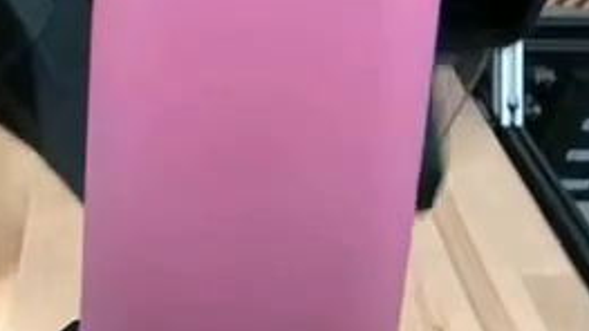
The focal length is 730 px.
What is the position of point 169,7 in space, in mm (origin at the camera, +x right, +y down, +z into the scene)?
(-11, -13, 61)

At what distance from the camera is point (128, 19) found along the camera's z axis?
61mm

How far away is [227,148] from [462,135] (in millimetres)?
691

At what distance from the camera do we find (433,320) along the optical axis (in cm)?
53.9

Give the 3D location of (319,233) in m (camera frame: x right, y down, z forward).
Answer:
(0.002, 0.006, 0.066)

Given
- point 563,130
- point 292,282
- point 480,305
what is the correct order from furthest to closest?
point 563,130
point 480,305
point 292,282

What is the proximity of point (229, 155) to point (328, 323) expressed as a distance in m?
0.02

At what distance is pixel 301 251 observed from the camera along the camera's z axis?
66 millimetres

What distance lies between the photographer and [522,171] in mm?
704

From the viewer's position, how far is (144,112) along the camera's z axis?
0.06 metres

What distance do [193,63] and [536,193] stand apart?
65.5 cm

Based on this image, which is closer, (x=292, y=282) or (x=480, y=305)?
(x=292, y=282)

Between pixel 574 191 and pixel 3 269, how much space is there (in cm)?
70.1

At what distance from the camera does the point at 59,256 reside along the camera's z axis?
0.53m

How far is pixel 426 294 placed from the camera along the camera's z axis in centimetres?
56.1

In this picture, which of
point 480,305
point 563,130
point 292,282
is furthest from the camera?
point 563,130

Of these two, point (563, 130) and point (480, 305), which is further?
point (563, 130)

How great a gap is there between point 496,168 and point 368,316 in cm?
65.2

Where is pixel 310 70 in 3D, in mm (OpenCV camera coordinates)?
(1, -8, 63)

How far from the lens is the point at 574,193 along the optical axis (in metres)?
0.95

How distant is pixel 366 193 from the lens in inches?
2.61

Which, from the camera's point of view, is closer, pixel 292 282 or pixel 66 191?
pixel 292 282
